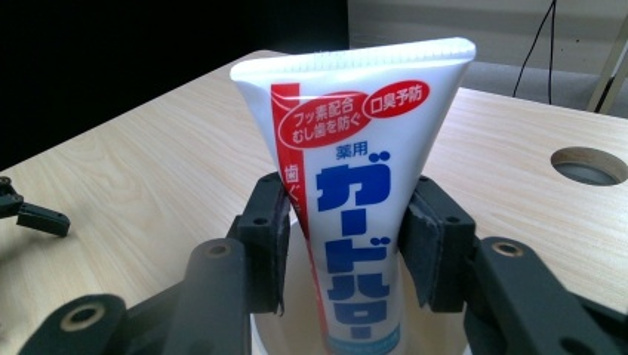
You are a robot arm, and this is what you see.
How far is pixel (381,255) from pixel (379,283), in cm? Reply in plain English.
Answer: That's roughly 1.0 centimetres.
Depth to pixel (88,178), please. Measure in cm. Reply in plain English.
Answer: Roughly 38.1 centimetres from the viewpoint.
Determine whether pixel (381,255) or pixel (492,82) is closer to the camera. Reply in plain English.
Answer: pixel (381,255)
What's the depth of pixel (227,67) in this frame, in cm? Reply in plain English.
Answer: About 58.9 centimetres from the camera.
Q: distance between pixel (88,178) and pixel (563,266), in cm? Reply in plain English.
Answer: I get 46.5 centimetres.
What's the distance between pixel (227,67) and pixel (492,82), in cm? Reply in plain English.
Answer: About 118.1 centimetres, straight-line.
From the camera, how far is pixel (563,266), in cm? Reply in plain English.
Answer: Around 19.8 centimetres.
Check whether the distance from the camera to pixel (379,283) exceeds 20 centimetres.
Answer: no
